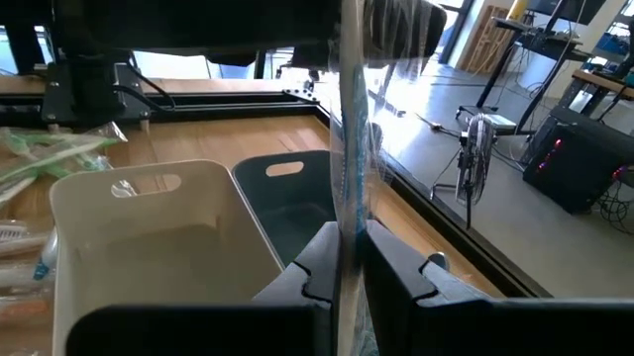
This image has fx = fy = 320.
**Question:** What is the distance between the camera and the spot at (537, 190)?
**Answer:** 242.5 centimeters, roughly.

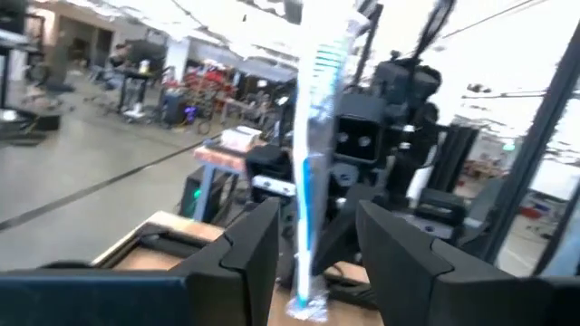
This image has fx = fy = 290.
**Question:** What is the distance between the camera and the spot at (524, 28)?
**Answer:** 371.8 centimeters, roughly.

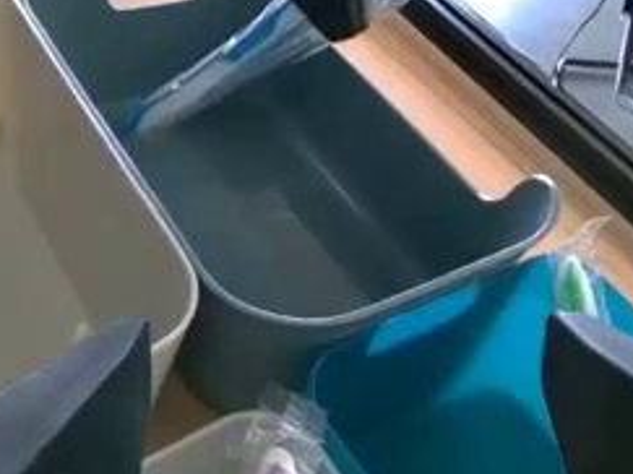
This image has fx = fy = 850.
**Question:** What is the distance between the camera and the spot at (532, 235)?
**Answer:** 29.1 centimeters, roughly.

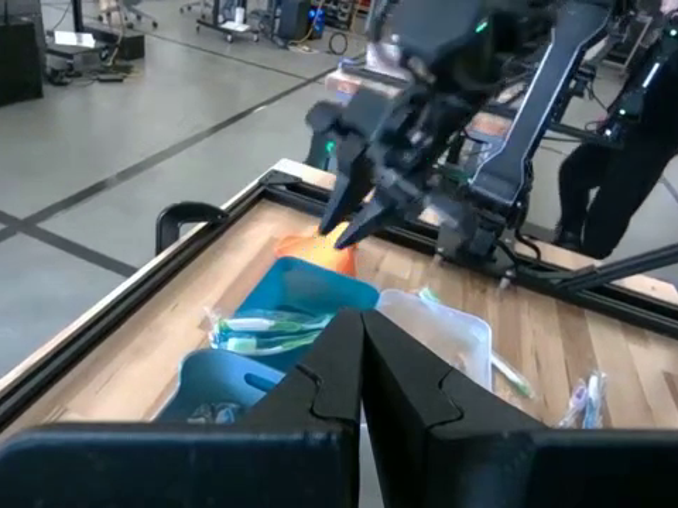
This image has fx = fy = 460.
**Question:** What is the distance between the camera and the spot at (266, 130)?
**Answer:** 342.5 centimeters, roughly.

